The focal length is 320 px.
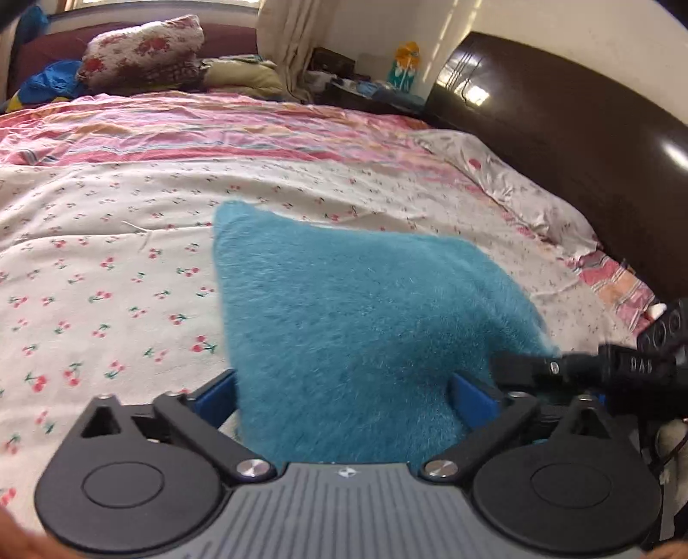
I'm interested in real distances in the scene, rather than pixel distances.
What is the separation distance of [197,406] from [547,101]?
1376 millimetres

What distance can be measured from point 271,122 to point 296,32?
4.785ft

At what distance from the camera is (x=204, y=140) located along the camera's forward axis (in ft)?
1.554

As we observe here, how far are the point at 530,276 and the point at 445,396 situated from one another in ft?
1.456

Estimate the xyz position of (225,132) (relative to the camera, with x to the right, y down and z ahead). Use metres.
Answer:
(-0.236, -0.324, 0.532)

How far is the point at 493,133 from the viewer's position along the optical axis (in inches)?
42.71

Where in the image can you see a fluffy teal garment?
(356, 326)

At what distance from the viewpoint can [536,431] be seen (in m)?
0.080

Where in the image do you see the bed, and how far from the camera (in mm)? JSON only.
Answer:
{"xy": [107, 275], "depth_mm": 212}

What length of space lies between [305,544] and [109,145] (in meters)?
0.600

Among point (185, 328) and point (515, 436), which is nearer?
point (515, 436)

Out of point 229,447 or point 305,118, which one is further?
point 305,118

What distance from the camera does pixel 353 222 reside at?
401mm

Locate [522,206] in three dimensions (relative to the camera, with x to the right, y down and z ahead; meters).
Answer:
(0.472, -0.248, 0.742)

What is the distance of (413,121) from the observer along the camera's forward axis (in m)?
1.194

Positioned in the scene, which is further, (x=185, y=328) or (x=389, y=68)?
(x=389, y=68)

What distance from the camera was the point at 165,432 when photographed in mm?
81

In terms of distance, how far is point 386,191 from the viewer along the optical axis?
0.527 m

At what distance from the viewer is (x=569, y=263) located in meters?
0.611

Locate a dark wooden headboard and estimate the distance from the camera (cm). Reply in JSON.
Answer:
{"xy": [580, 142], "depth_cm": 80.0}
